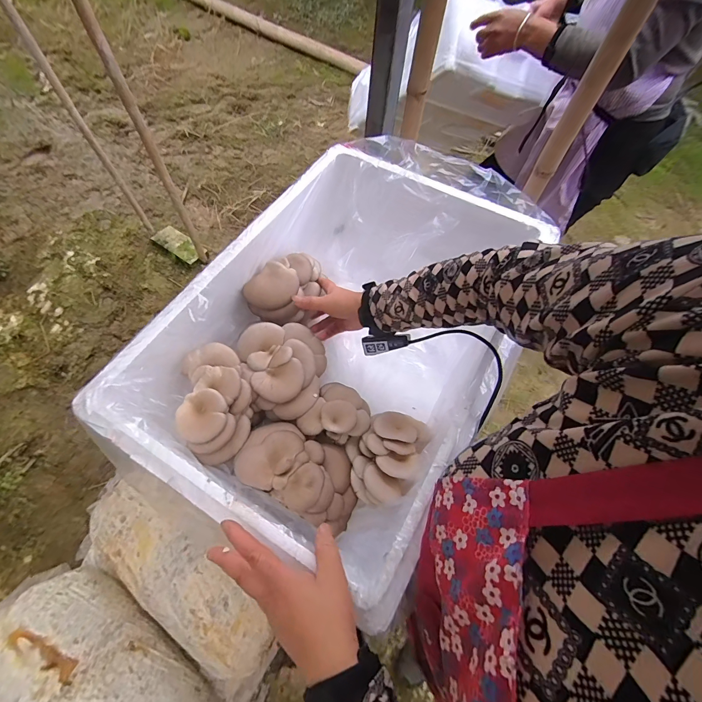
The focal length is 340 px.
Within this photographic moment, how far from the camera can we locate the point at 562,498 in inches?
7.65

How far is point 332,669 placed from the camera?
0.253 meters

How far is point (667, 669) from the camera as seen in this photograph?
0.139 m

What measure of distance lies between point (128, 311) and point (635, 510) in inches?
71.41

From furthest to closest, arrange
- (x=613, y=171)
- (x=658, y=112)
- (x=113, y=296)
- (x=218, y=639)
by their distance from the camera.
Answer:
(x=113, y=296) > (x=613, y=171) > (x=658, y=112) > (x=218, y=639)

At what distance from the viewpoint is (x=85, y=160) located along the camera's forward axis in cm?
201.9

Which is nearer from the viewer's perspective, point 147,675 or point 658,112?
point 147,675

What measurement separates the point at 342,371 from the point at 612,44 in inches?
21.64

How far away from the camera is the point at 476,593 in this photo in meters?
0.211

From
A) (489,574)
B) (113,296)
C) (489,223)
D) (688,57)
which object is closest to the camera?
(489,574)

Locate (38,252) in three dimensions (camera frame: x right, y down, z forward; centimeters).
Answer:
(-151.4, -47.9, 166.2)

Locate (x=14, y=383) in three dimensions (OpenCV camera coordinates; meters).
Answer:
(-1.334, 0.129, 1.358)

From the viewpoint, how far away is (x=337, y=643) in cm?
26.4

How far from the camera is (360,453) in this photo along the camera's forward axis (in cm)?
47.3

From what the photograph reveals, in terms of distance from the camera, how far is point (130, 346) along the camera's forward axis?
0.427 meters

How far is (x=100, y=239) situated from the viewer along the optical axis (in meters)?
1.711

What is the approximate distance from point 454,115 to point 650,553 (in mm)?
1354

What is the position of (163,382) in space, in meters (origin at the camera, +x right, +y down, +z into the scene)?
(-0.255, 0.043, 0.466)

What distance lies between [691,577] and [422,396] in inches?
16.44

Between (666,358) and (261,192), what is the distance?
2031 mm

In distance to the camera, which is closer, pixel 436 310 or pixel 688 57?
pixel 436 310

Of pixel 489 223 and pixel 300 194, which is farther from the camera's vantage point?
pixel 300 194

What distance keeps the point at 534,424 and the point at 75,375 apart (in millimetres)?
1677
